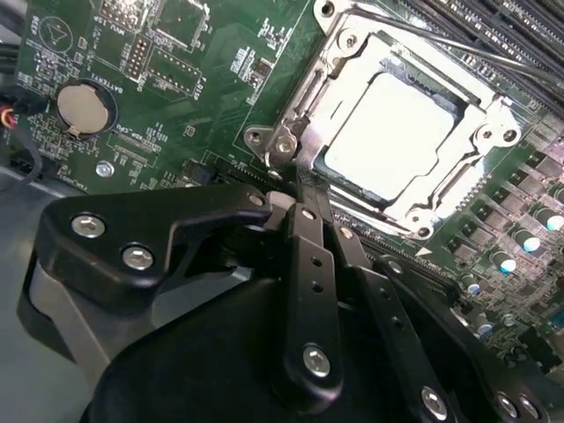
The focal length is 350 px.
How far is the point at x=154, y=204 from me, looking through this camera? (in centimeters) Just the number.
8.5

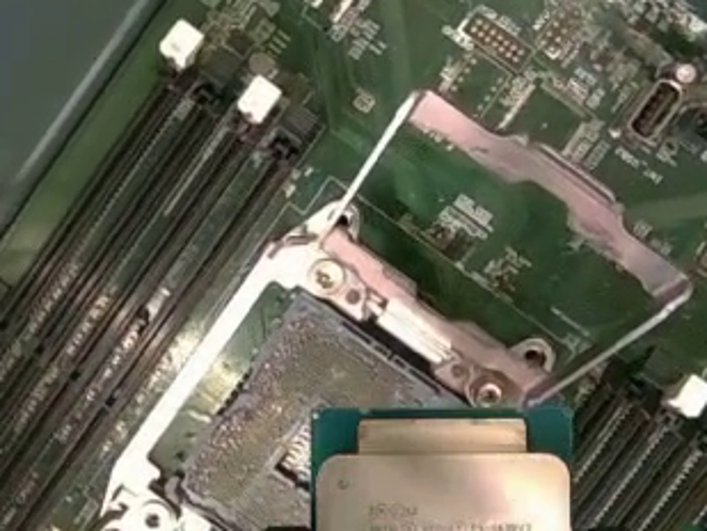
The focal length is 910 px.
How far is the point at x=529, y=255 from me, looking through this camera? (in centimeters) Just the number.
21.4

